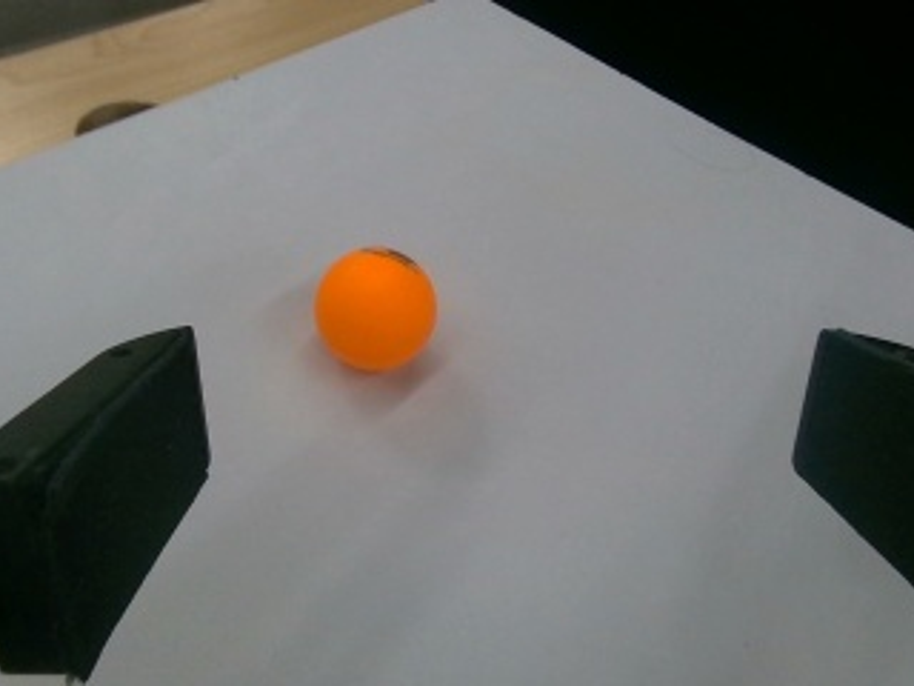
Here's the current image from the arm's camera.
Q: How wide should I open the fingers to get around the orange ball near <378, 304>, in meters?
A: about 0.039 m
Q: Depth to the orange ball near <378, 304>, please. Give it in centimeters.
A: about 19.3 cm
